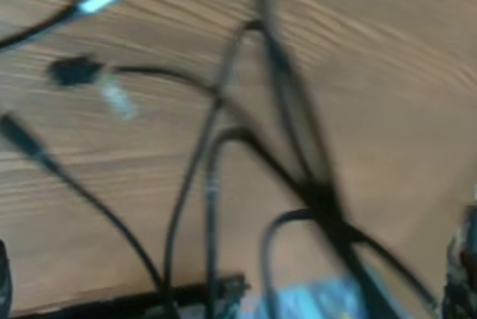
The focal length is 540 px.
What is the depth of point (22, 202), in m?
0.397
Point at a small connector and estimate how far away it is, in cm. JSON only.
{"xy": [75, 70], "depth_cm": 34.8}
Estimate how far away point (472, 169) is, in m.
0.904
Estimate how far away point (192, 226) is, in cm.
54.7
